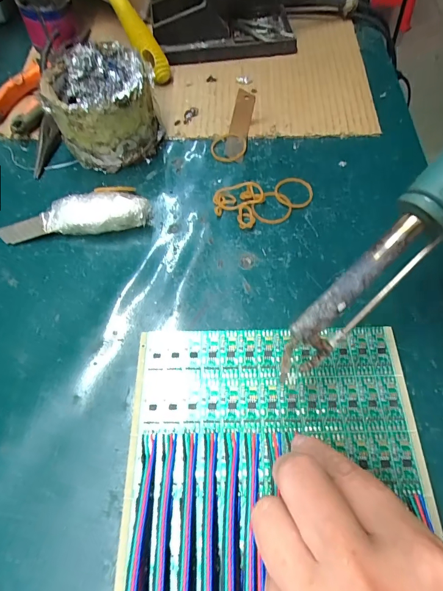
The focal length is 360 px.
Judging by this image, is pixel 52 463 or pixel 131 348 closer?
pixel 52 463

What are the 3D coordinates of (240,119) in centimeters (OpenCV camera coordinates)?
(1.7, -16.4, 33.6)

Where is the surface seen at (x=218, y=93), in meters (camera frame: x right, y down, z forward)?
(-0.003, -0.197, 0.350)

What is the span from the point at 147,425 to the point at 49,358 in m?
0.081

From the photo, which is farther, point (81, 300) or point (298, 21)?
point (298, 21)

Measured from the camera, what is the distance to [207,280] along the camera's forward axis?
26.3 cm

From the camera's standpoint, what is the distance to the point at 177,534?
18.8 centimetres

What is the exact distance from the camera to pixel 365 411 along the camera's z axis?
8.39 inches

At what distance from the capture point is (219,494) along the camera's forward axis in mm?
196

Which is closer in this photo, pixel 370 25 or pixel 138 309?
pixel 138 309

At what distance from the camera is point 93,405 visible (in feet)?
0.726

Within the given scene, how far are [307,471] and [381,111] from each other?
1.107 ft

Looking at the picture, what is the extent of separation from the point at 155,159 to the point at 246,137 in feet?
0.272

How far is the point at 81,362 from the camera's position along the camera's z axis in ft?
0.768

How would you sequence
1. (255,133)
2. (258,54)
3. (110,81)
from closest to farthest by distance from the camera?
(110,81) < (255,133) < (258,54)

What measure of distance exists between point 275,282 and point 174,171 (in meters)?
0.138

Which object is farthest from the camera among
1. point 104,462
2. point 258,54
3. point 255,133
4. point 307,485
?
point 258,54

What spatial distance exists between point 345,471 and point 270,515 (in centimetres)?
3.8

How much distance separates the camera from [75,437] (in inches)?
8.40

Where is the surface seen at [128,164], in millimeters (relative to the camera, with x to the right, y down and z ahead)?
(-81, -115, 315)

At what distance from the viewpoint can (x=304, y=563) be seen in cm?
13.1

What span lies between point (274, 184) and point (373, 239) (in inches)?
3.65

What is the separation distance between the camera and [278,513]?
15.0 centimetres
